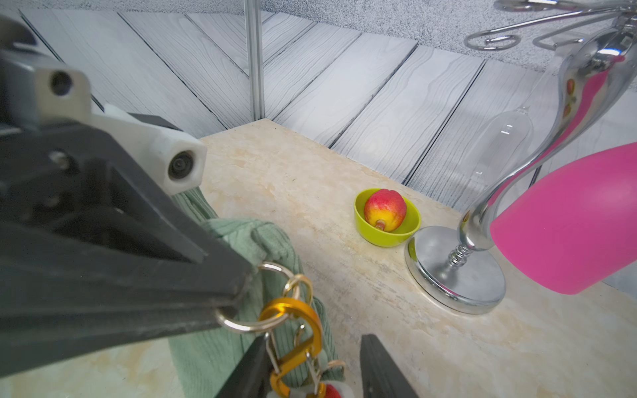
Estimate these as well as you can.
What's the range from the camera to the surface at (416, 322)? Around 0.289 meters.
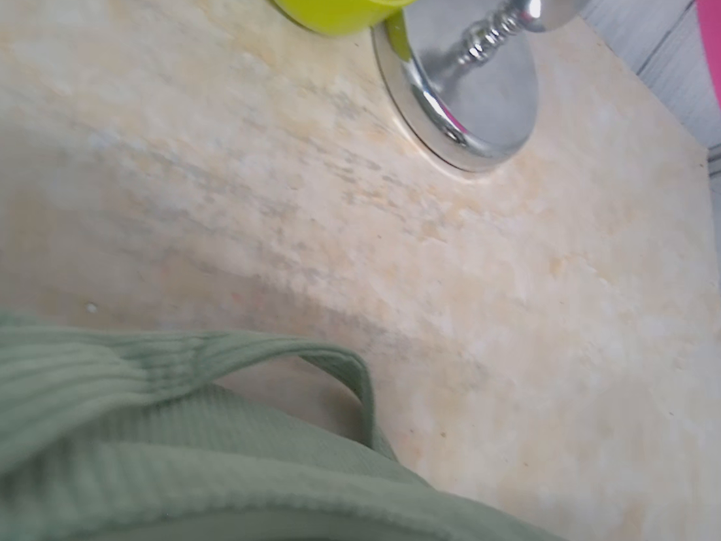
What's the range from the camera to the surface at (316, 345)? Around 0.212 meters.
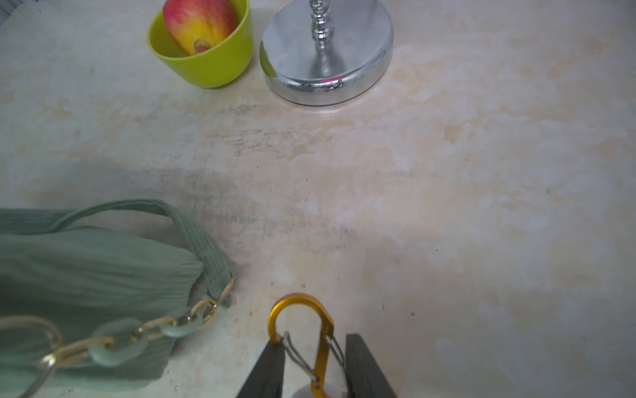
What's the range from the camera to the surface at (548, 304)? Around 0.146 meters.
